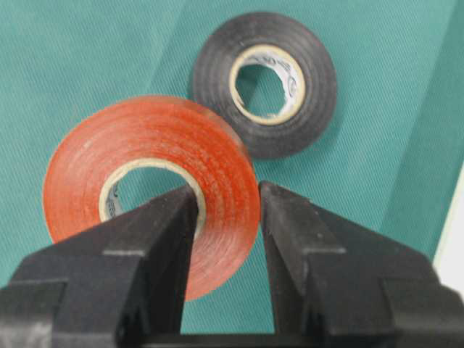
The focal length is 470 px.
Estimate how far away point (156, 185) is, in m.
0.223
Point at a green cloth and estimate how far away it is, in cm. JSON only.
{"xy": [382, 167], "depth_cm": 25.1}
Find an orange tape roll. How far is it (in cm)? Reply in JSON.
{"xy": [171, 133], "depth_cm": 15.3}
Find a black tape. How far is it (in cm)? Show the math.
Pixel: (247, 30)
Edge pixels: (216, 30), (321, 132)
Size in the image = √((321 - 216)² + (132 - 30)²) = 146 px
Real size ≈ 6.8 cm
Distance = focal length × real size / size in the image = 470 × 6.8 / 146 = 21.9 cm
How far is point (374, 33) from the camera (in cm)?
25.4
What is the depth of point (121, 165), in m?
0.154
